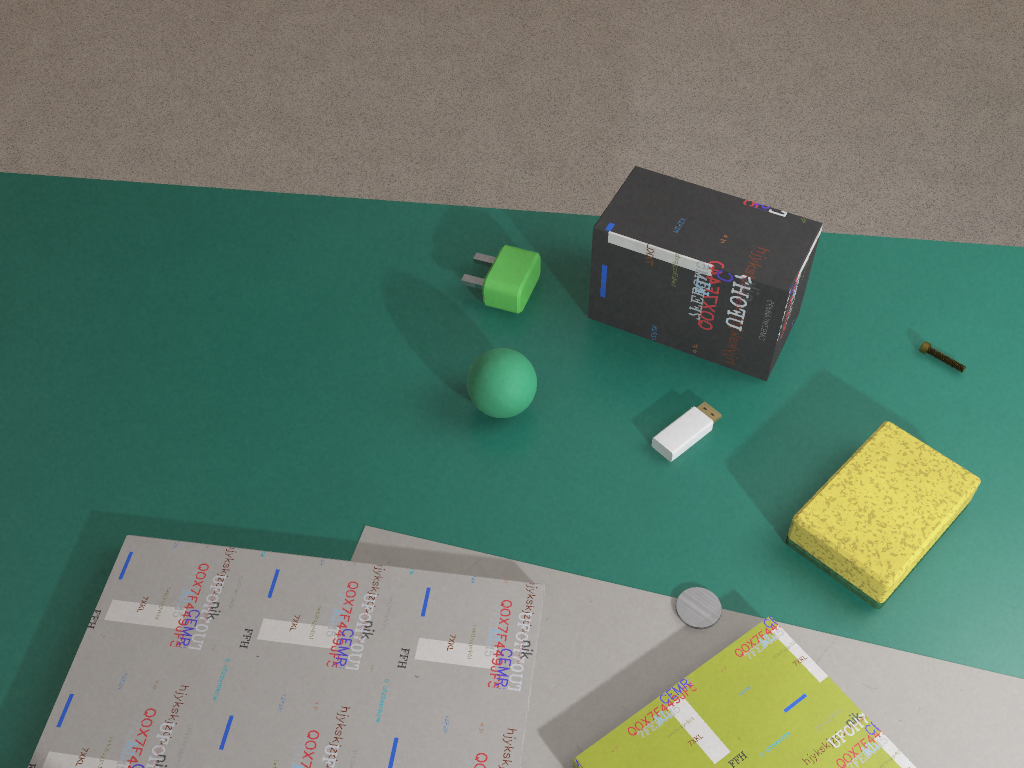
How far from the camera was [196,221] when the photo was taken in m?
0.802

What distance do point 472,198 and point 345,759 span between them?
1.456 meters

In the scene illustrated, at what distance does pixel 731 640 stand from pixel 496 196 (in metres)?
1.404

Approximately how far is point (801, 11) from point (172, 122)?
4.165ft

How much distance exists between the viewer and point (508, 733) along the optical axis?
54.0 centimetres

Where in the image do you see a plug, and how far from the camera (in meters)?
(685, 431), 0.661 meters

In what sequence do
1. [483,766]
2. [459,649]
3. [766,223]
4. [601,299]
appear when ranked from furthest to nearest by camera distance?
1. [601,299]
2. [766,223]
3. [459,649]
4. [483,766]

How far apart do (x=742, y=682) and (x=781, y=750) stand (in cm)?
3.8

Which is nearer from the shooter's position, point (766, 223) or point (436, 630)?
point (436, 630)

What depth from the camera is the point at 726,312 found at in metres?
0.670

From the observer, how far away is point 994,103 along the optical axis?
6.721ft

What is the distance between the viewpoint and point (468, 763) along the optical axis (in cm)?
53.1

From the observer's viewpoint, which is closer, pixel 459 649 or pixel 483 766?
pixel 483 766

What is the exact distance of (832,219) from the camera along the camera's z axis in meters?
1.852

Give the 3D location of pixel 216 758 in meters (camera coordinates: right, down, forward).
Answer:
(-0.143, 0.181, 0.534)

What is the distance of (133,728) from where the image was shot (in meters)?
0.545

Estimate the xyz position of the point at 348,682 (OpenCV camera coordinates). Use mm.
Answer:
(-83, 151, 559)

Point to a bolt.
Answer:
(941, 356)

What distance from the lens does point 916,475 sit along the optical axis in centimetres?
61.7
